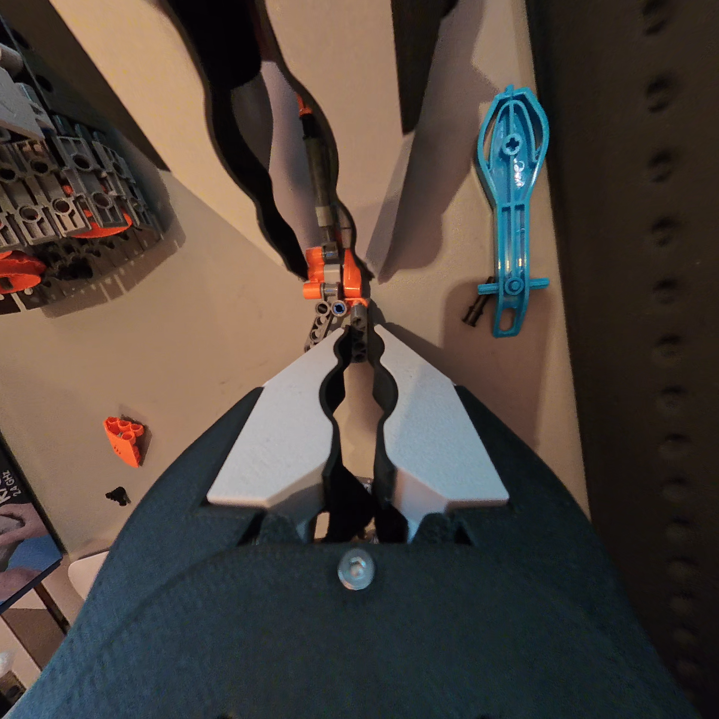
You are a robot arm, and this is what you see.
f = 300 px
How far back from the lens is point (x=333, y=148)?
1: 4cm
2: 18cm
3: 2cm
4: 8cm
4: 8cm
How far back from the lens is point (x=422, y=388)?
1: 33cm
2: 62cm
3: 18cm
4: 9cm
4: 9cm
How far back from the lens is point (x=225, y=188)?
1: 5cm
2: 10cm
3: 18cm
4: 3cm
2: 10cm
